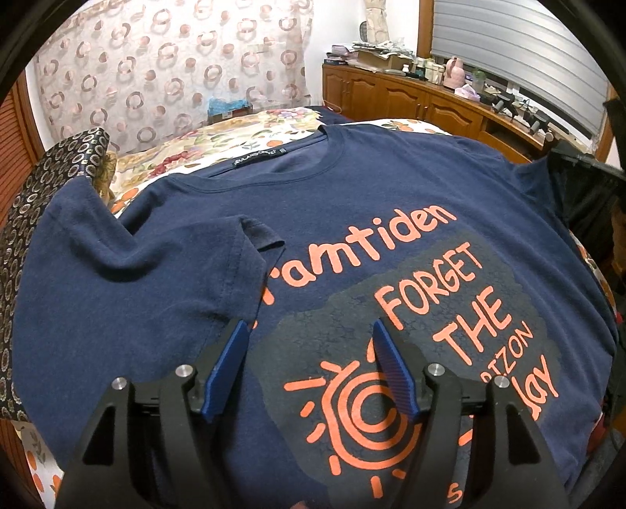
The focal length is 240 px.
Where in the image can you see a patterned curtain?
(168, 67)

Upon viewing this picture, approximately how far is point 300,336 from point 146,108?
2030mm

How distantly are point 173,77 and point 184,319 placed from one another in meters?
1.99

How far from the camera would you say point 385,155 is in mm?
241

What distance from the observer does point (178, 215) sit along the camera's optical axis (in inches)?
7.02

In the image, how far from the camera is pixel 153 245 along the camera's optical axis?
0.14m

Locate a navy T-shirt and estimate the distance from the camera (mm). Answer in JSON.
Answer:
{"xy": [352, 188], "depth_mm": 198}

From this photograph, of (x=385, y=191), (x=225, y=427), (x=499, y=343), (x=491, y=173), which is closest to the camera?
(x=225, y=427)

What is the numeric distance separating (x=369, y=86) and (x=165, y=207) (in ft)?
5.79

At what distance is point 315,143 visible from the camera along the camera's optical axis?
256 millimetres

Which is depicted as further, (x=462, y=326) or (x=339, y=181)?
(x=339, y=181)

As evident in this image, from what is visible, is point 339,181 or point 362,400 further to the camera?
point 339,181

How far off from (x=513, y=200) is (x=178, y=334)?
1.098 feet

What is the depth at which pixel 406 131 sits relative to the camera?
291 mm

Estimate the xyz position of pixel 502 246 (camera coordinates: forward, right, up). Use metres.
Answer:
(0.155, 0.161, 0.012)

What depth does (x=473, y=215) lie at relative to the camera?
0.18m

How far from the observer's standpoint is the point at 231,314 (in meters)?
0.12

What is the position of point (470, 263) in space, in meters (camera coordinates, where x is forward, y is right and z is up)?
(0.146, 0.114, -0.003)

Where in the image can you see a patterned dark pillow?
(35, 204)

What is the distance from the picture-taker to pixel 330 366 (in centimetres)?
10.8
